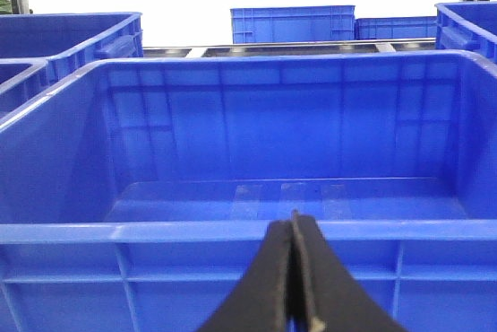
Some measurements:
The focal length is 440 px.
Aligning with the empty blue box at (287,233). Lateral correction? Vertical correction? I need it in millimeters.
2 millimeters left, then 13 millimeters up.
